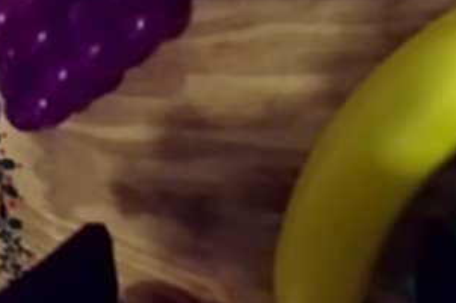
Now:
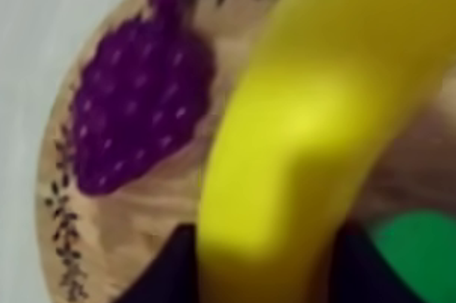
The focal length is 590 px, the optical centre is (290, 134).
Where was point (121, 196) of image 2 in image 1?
[76, 129]
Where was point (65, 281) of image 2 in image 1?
[4, 264]
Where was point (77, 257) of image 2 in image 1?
[17, 227]
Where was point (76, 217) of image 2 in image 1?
[12, 166]
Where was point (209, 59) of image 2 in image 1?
out of view
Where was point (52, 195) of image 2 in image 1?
out of view
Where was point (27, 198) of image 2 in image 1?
out of view
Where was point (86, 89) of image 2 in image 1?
out of view
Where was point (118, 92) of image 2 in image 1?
out of view
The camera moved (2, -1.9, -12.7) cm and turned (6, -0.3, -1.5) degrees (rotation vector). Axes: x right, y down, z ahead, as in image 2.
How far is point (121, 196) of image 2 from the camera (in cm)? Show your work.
In image 1: (76, 129)
Lens distortion: too large to triangulate
Estimated depth ~ 34.1 cm
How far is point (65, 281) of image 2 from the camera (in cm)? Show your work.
In image 1: (4, 264)
Lens distortion: too large to triangulate
Estimated depth ~ 34.5 cm
